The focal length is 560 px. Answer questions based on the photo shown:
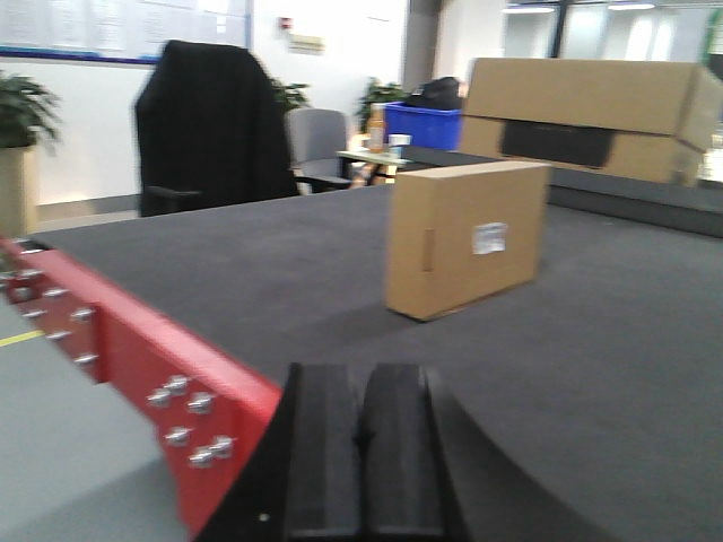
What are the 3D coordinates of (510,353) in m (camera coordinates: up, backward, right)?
(-0.095, -0.525, 0.141)

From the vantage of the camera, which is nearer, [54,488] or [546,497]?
[546,497]

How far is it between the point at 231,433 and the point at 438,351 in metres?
0.20

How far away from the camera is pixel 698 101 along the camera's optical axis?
113.9 cm

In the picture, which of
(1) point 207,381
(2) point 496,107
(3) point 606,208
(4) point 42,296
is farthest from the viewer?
(2) point 496,107

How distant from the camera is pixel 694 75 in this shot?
1.08 metres

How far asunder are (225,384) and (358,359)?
0.12 m

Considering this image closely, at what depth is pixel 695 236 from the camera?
3.321 ft

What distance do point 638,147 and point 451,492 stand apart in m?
1.22

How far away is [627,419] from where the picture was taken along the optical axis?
0.44 m

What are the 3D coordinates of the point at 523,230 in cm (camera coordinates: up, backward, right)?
(2.6, -67.2, 19.6)

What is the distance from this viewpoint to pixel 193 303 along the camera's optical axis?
0.59m

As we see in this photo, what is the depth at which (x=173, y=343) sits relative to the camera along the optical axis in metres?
0.49

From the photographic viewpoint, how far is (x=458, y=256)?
584 millimetres

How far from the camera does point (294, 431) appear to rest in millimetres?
94

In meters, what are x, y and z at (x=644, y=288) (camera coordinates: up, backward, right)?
(-0.047, -0.738, 0.372)

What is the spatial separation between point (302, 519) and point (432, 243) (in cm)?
48.2

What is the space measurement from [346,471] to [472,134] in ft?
4.64

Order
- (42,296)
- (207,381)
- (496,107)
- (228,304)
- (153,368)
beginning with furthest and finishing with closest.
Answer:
(496,107) > (42,296) > (228,304) > (153,368) > (207,381)

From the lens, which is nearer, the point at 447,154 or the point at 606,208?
the point at 606,208

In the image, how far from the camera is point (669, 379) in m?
0.50

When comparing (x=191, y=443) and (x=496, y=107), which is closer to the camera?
(x=191, y=443)

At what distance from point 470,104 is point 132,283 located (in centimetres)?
103.1
